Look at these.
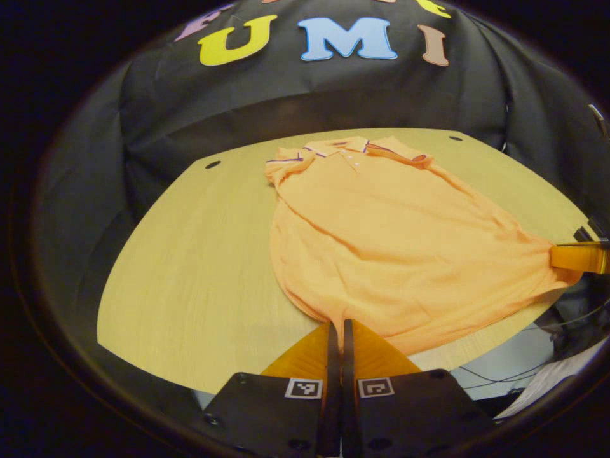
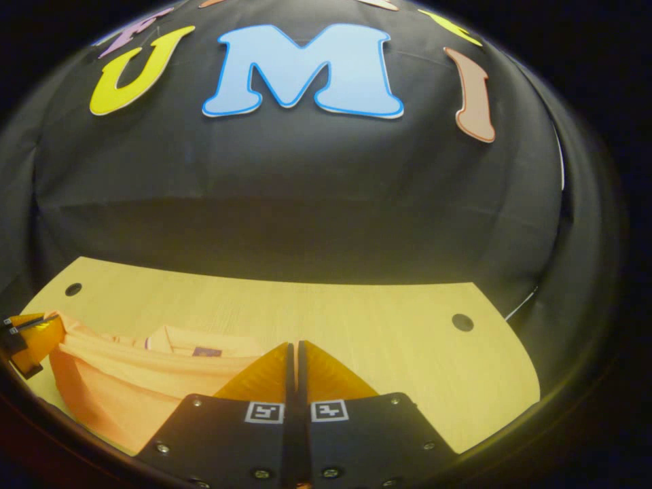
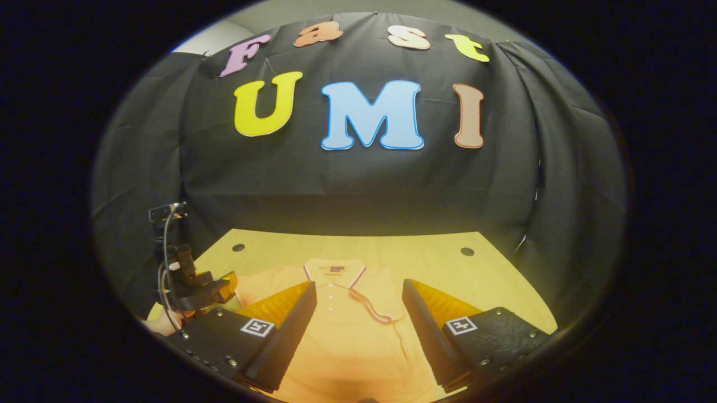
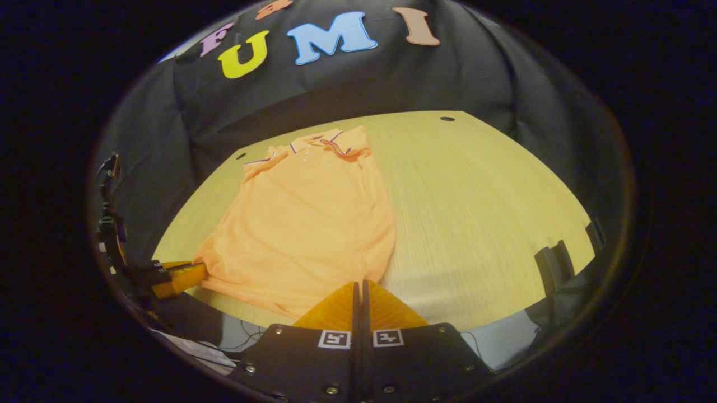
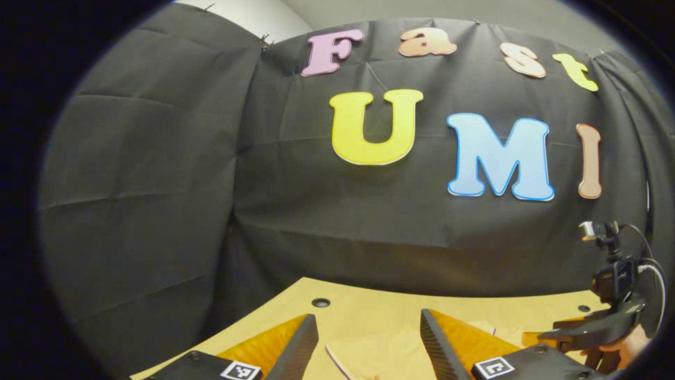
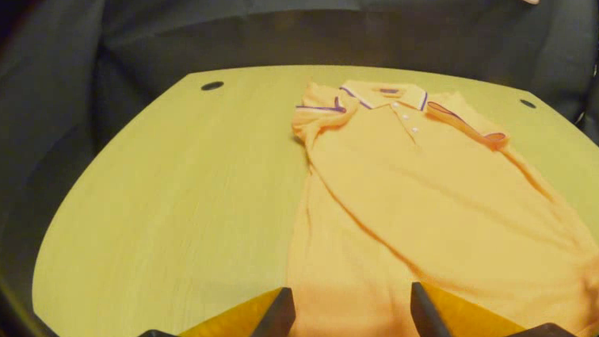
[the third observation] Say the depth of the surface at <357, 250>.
about 56 cm
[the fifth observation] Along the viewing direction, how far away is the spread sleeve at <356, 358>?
about 31 cm
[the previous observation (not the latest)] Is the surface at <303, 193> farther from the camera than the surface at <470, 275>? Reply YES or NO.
YES
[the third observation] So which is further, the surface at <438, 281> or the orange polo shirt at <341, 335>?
the surface at <438, 281>
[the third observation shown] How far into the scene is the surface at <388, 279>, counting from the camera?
about 44 cm
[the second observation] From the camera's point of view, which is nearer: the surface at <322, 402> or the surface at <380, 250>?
the surface at <322, 402>
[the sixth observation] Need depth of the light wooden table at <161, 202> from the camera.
about 28 cm
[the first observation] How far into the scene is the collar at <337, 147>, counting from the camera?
about 47 cm
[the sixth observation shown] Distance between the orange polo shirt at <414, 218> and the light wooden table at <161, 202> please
about 30 cm
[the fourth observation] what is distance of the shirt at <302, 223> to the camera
about 26 cm
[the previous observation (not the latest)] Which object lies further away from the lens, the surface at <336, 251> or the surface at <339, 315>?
the surface at <336, 251>
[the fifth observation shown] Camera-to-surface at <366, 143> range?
about 72 cm
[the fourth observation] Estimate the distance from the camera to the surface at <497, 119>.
about 51 cm
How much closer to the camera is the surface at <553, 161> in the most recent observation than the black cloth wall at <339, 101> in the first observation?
30 cm
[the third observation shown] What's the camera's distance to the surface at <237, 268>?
about 43 cm
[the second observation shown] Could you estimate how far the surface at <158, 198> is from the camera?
about 31 cm
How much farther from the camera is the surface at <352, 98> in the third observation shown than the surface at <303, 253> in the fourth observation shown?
29 cm
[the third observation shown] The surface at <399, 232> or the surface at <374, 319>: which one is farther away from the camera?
the surface at <399, 232>
